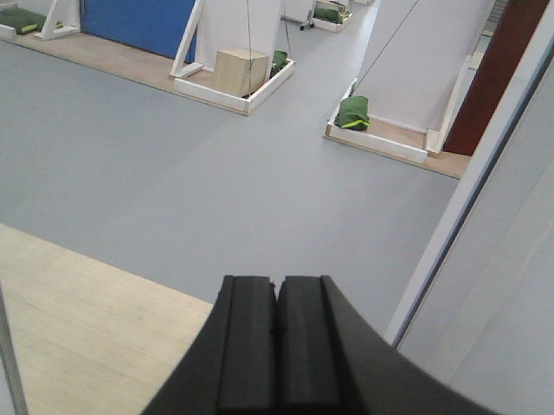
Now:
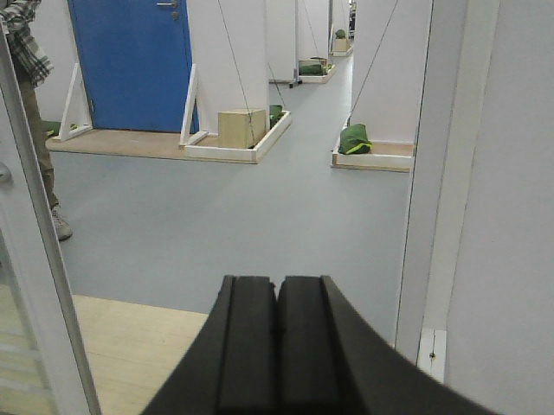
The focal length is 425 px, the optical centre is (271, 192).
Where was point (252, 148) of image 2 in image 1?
[246, 98]
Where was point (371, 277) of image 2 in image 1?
[336, 275]
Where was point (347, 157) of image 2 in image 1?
[341, 131]
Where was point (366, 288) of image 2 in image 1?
hidden
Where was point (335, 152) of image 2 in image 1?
[330, 123]
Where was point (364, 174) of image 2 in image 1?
[355, 153]
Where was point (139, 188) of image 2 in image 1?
[118, 117]
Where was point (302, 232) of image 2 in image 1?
[278, 208]
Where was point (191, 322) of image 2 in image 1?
[143, 290]
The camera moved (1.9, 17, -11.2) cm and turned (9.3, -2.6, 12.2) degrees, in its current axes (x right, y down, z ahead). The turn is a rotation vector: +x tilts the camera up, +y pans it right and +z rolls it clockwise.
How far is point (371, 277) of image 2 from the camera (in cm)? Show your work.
In image 1: (336, 275)
Lens distortion: small
With the camera's turn undone = (336, 275) rotated by (-9.3, 2.6, -12.2) degrees = (384, 331)
Parallax in y = 331 − 277 = 54 px
Pixels from centre = 331 − 192 = 139 px
Depth = (focal length × move down − pixels from centre × move ahead) ÷ parallax = (425 × 17 − 139 × (-11.2)) ÷ 54 = (7225 − (-1556.8)) ÷ 54 = 8781.8 ÷ 54 = 162.6 cm
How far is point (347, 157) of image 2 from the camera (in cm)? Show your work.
In image 1: (341, 131)
Lens distortion: small
With the camera's turn undone = (341, 131) rotated by (-9.3, 2.6, -12.2) degrees = (353, 184)
Parallax in y = 184 − 157 = 27 px
Pixels from centre = 184 − 192 = -8 px
Depth = (focal length × move down − pixels from centre × move ahead) ÷ parallax = (425 × 17 − (-8) × (-11.2)) ÷ 27 = (7225 − 89.6) ÷ 27 = 7135.4 ÷ 27 = 264.3 cm
